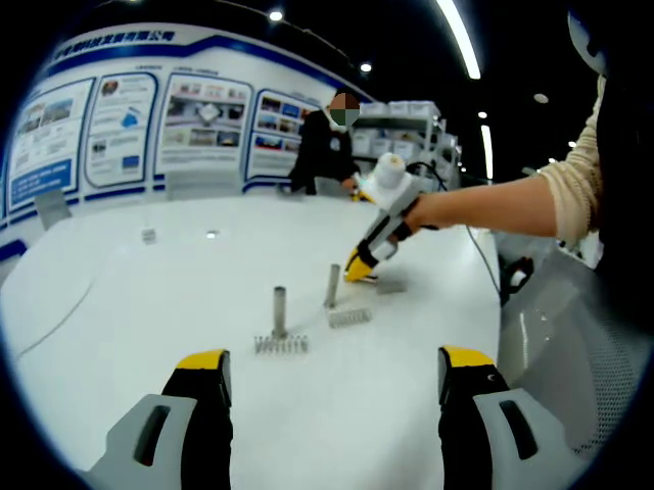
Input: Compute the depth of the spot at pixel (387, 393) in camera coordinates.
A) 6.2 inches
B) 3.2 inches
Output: A
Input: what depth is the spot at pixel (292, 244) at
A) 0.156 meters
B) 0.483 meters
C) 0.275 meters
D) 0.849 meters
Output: B
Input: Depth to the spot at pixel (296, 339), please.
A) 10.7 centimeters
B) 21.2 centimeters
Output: B
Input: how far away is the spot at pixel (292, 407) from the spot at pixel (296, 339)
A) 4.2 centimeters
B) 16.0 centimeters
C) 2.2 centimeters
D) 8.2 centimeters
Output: D
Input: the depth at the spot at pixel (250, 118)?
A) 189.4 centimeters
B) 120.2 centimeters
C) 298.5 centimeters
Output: A
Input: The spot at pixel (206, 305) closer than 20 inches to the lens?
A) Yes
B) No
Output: A
